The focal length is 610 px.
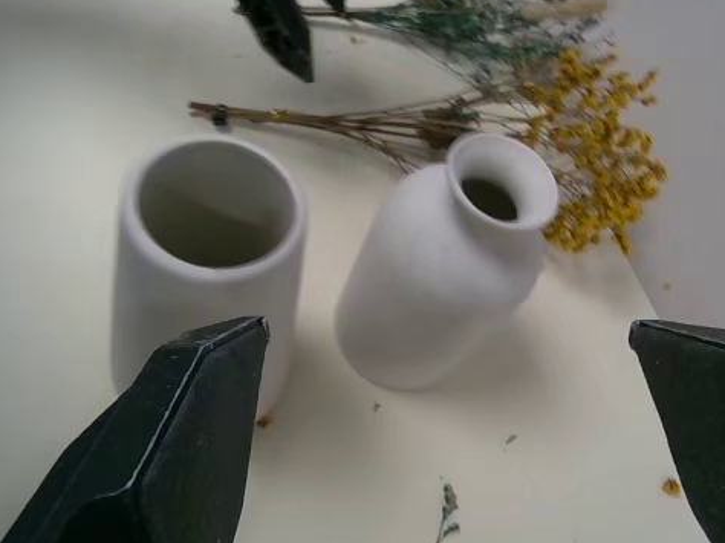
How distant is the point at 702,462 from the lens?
0.261 ft

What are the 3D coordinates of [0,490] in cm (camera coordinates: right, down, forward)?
(-14.9, 9.1, 25.7)

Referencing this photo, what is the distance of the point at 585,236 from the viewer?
1.185 feet

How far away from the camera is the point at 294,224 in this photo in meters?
0.201

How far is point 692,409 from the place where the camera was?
8.2cm

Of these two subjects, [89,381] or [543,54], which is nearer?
[89,381]

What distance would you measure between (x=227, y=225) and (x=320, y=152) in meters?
0.173

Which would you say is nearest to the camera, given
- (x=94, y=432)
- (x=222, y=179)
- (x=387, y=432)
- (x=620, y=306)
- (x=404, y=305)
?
(x=94, y=432)

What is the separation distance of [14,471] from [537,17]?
0.463 meters

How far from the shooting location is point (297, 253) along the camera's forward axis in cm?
20.0

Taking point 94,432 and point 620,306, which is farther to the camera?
point 620,306

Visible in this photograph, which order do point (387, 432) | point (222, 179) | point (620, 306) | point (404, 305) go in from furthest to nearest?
point (620, 306) → point (387, 432) → point (404, 305) → point (222, 179)

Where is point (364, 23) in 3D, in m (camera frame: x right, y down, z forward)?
(0.003, -0.193, 0.472)

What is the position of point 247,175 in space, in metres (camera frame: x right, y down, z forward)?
(-0.040, -0.034, 0.218)

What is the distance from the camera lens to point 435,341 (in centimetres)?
27.9

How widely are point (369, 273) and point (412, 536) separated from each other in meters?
0.133

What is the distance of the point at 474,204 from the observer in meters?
0.260

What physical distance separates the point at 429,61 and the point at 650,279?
0.777 ft

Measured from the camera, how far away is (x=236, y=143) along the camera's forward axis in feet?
0.685

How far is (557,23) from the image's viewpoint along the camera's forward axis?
48.7cm

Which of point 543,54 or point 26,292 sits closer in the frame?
point 26,292

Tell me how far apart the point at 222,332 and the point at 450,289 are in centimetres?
17.1

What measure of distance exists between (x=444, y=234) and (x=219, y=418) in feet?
0.571
